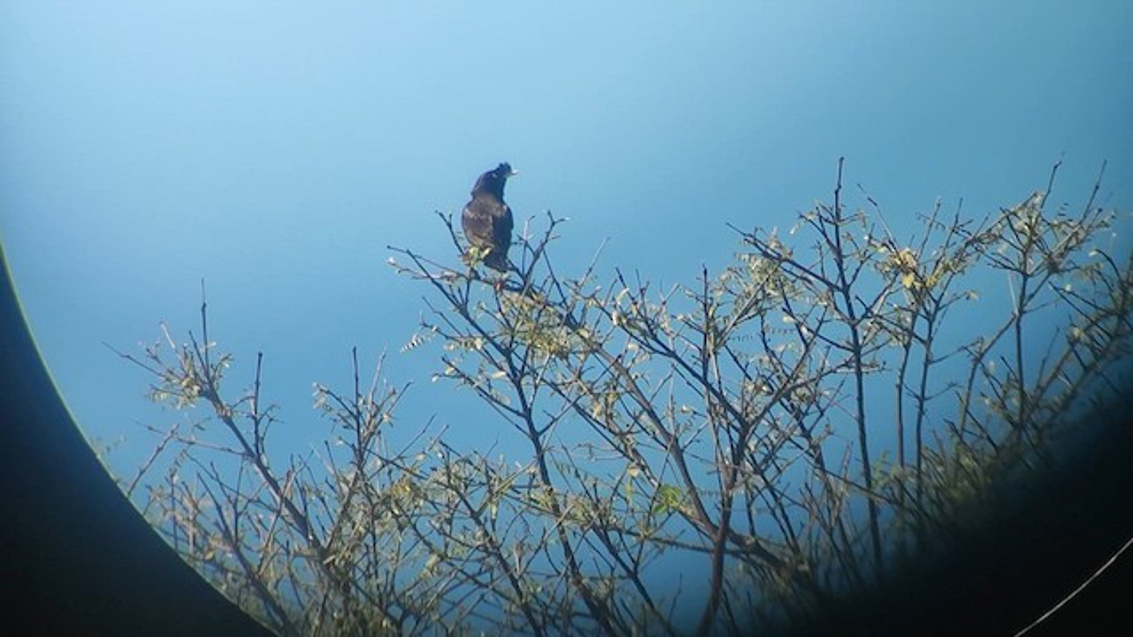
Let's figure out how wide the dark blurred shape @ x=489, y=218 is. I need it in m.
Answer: 0.11 m.
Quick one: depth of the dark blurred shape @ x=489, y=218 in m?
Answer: 1.38 m.
